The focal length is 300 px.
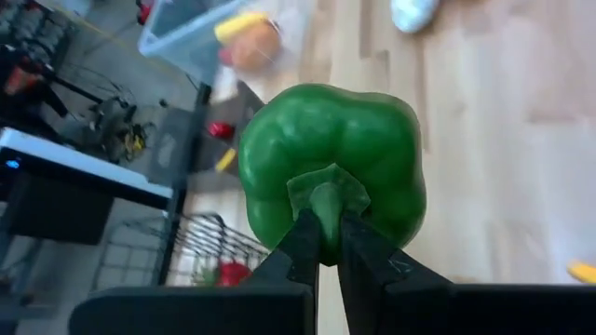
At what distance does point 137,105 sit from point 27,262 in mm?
1723

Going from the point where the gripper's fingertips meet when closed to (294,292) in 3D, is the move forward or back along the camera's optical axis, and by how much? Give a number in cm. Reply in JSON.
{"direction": "back", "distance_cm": 7.4}

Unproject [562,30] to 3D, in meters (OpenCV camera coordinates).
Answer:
(0.256, -0.137, 0.292)

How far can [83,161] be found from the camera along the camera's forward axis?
4.827ft

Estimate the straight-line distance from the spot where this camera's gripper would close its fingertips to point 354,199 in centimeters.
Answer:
1.4

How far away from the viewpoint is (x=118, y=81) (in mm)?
3446

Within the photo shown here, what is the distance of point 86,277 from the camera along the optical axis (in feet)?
7.493

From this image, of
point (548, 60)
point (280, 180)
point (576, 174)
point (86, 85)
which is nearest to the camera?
point (280, 180)

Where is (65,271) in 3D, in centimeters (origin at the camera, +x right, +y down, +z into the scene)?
(-196.5, 84.4, 249.4)

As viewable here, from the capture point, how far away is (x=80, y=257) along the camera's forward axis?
243.4 cm

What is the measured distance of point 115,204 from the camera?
94.10 inches

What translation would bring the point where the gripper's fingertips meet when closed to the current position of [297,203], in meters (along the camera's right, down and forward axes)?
(-0.011, -0.006, 0.007)

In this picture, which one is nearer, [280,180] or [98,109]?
[280,180]

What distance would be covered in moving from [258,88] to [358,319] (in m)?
0.499

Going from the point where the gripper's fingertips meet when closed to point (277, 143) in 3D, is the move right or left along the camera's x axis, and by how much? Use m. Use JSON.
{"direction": "left", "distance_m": 0.019}

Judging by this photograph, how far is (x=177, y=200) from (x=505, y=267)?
471 millimetres

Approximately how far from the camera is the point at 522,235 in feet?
0.831

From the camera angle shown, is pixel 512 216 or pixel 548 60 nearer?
pixel 512 216

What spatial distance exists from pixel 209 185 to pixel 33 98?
352.1cm

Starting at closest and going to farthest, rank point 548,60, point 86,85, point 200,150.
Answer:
point 548,60 → point 200,150 → point 86,85

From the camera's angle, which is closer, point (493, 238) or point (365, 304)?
point (365, 304)

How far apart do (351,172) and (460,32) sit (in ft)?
1.095

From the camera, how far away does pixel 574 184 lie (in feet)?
0.808

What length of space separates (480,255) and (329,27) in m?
0.391

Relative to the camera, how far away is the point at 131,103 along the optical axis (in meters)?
3.046

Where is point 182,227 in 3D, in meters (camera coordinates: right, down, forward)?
(-0.199, 0.097, 0.509)

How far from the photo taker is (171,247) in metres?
0.497
